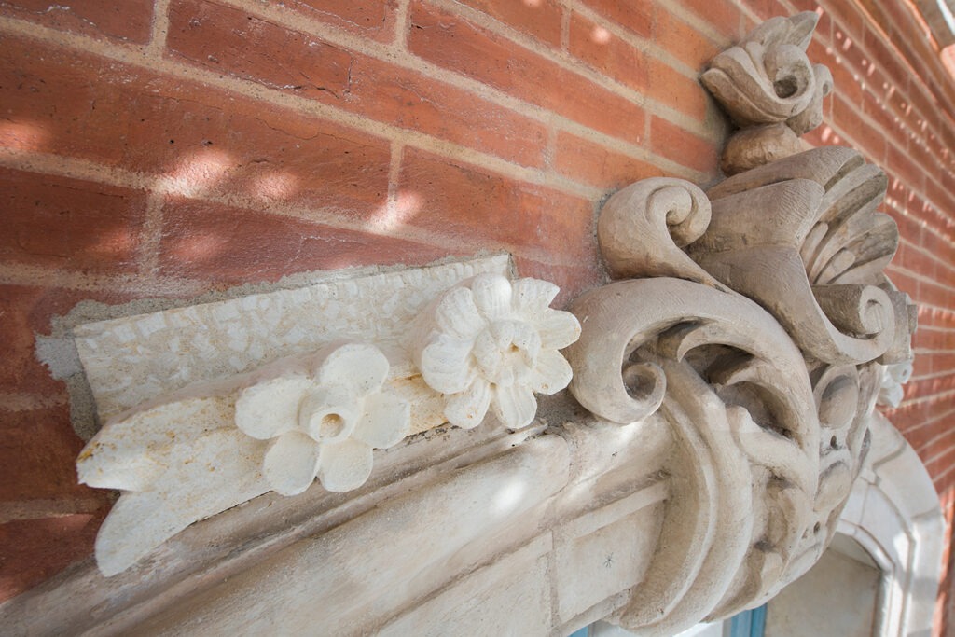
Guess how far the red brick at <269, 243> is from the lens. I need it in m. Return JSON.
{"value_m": 0.396}

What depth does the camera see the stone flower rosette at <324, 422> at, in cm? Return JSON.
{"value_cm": 34.6}

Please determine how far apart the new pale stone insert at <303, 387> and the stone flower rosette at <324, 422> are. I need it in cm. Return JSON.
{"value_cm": 2.4}

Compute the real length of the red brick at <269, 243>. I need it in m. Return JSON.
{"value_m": 0.182}

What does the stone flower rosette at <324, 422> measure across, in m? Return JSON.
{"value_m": 0.084}

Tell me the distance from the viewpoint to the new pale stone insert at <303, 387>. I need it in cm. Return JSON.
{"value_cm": 33.7}

